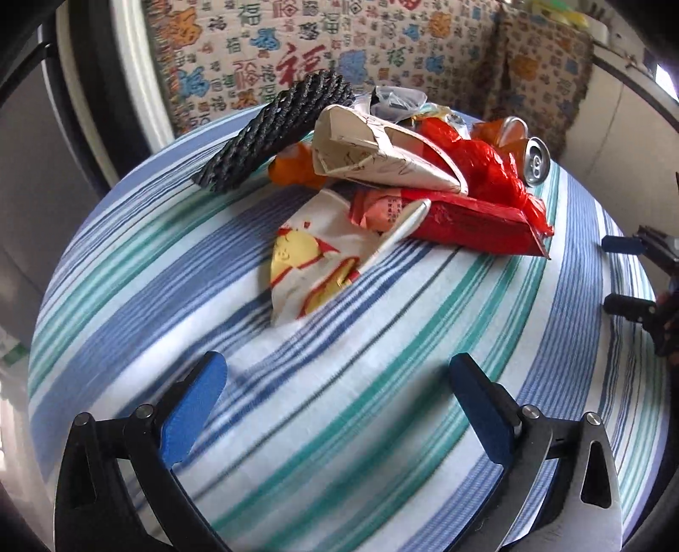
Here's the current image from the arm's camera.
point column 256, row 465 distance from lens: 0.086 meters.
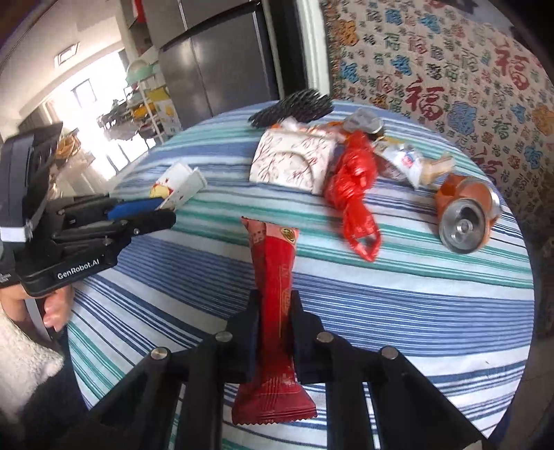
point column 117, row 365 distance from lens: 0.128 meters.
